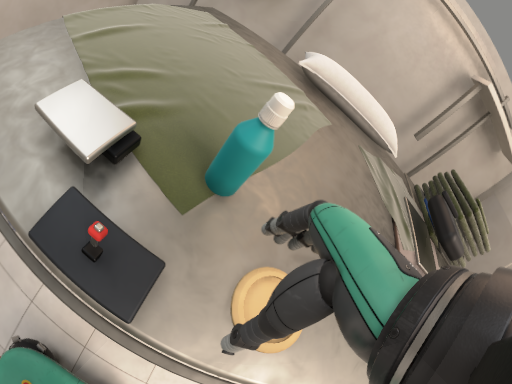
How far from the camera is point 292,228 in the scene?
0.17 m

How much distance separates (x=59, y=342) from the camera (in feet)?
1.58

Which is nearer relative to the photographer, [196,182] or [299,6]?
[196,182]

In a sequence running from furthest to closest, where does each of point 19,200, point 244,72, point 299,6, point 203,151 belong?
point 299,6 → point 244,72 → point 203,151 → point 19,200

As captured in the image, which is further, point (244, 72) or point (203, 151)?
point (244, 72)

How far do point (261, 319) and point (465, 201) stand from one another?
1.43 m

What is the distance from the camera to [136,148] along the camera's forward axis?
312 millimetres

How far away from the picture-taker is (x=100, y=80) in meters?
0.33

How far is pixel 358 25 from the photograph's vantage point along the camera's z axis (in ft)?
4.33

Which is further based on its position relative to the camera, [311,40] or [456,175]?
[311,40]

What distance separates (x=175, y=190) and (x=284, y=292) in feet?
0.87

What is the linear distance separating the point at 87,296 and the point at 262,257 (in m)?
0.26

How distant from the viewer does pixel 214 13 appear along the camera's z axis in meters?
0.97

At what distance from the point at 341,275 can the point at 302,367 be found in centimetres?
31.6

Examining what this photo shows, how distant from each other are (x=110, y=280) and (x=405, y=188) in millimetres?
1506

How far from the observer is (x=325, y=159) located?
0.66 meters

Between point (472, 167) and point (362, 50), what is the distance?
70.83 inches

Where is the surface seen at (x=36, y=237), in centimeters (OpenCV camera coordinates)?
(-24.4, 5.1, 15.3)

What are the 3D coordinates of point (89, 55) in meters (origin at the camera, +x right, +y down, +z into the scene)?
(-0.385, -0.316, 0.335)

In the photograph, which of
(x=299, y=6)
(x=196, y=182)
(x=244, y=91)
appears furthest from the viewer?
(x=299, y=6)

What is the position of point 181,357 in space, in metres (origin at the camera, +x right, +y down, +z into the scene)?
(-0.090, 0.201, 0.203)

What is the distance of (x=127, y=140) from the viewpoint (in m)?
0.27

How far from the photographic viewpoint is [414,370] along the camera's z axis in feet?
0.11
